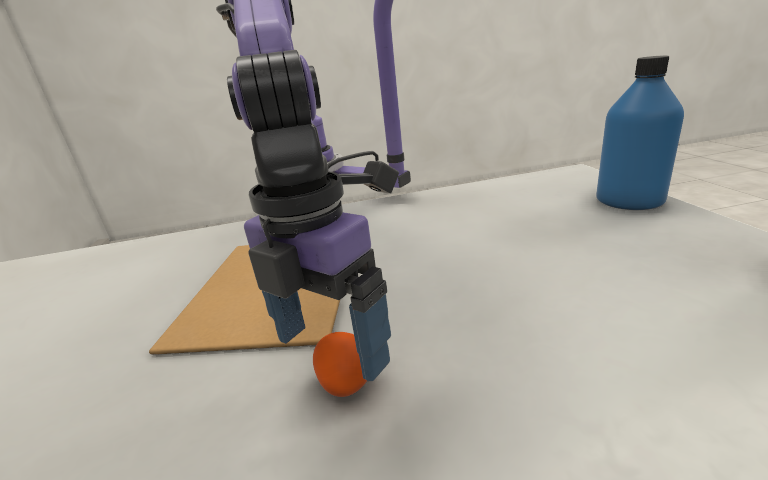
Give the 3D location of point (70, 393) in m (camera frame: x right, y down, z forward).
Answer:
(-0.340, 0.167, 0.428)

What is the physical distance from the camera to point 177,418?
0.38 meters

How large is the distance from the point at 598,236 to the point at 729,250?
158mm

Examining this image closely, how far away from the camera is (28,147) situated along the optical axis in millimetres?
2615

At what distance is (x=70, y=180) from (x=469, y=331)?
3583 mm

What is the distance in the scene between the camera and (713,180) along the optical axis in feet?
10.15

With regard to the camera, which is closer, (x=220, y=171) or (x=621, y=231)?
(x=621, y=231)

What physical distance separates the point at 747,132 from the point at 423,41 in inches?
142.63

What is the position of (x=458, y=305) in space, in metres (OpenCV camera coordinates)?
(0.093, 0.082, 0.493)

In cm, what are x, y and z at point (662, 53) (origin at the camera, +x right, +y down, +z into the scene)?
(253.7, -169.9, 359.5)

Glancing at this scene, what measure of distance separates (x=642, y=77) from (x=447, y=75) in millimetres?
2934

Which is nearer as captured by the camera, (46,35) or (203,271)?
(203,271)

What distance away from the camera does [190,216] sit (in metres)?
3.41

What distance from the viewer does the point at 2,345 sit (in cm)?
52.6

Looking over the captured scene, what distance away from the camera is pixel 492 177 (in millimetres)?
3769

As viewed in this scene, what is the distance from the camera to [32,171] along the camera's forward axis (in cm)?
261.2

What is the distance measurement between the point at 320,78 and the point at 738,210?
3093mm

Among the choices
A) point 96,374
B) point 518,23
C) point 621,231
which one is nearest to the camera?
point 96,374

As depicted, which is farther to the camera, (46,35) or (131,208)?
(131,208)

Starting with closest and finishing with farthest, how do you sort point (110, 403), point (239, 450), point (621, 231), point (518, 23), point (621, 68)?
1. point (239, 450)
2. point (110, 403)
3. point (621, 231)
4. point (518, 23)
5. point (621, 68)

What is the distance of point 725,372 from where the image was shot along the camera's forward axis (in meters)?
0.36

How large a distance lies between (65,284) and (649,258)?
0.92m

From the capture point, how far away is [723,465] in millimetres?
285
